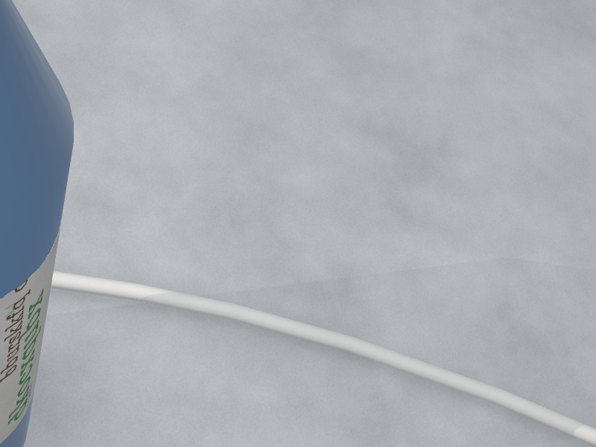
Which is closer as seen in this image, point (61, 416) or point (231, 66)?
point (61, 416)

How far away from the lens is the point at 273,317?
50.4 cm

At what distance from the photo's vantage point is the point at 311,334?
0.51 m

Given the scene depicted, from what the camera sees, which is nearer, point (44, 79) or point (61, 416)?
point (44, 79)

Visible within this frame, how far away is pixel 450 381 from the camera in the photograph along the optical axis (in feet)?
1.68

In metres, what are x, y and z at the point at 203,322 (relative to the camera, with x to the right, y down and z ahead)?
(-0.041, 0.043, 0.502)

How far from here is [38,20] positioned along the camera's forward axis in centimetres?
57.3

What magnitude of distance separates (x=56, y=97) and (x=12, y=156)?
0.98 inches

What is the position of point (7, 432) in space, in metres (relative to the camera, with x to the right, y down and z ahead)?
(-0.102, 0.073, 0.406)

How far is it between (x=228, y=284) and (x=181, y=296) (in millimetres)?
26

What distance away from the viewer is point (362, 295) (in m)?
0.53

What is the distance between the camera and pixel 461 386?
511mm

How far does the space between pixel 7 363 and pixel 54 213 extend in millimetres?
68

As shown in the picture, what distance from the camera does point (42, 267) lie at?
329 millimetres

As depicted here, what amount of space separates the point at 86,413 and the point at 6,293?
15.9 cm

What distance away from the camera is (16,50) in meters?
0.27

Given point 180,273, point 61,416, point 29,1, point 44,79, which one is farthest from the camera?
point 29,1

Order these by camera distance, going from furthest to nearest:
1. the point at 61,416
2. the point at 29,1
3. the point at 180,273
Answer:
the point at 29,1
the point at 180,273
the point at 61,416

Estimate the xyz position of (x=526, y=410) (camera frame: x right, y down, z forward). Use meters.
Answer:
(0.101, 0.083, 0.513)

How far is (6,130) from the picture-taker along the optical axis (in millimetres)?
275

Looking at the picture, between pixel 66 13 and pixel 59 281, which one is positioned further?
pixel 66 13

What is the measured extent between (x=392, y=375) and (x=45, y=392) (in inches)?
5.93

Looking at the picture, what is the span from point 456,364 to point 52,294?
0.18 meters
